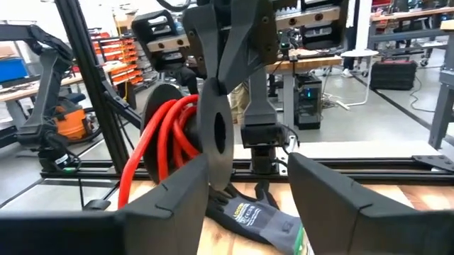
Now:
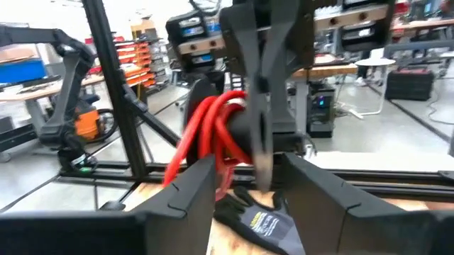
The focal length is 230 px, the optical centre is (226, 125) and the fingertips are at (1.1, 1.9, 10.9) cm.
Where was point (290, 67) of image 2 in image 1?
[251, 67]
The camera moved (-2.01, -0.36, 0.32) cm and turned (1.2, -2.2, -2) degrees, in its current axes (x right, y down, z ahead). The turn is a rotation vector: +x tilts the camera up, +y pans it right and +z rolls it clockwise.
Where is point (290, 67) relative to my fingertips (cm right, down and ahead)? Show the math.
Match in image 1: (251, 67)
Lens distortion: small
Corrected for the turn = (251, 67) rotated by (-1.2, 2.2, 2) degrees = (262, 73)
Shift in x = 262 - 290 = -28 px
Pixels from centre = 262 - 226 = 36 px
Depth = (focal length * move right - pixels from centre * move ahead) / shift = (230 * (-2.01) - 36 * 0.32) / (-28) = (-462.3 - 11.52) / (-28) = -473.82 / (-28) = 16.9 cm
Right of the camera = (x - centre x) * depth / focal length = (290 - 226) * 16.9 / 230 = 4.7 cm
Down from the camera = (y - centre y) * depth / focal length = (67 - 125) * 16.9 / 230 = -4.3 cm
From the fingertips = (right, down, depth) - fingertips = (4.7, -4.3, 16.9) - (1.1, 1.9, 10.9) = (3.6, -6.2, 6.0) cm
Is that point where the fingertips would close? no
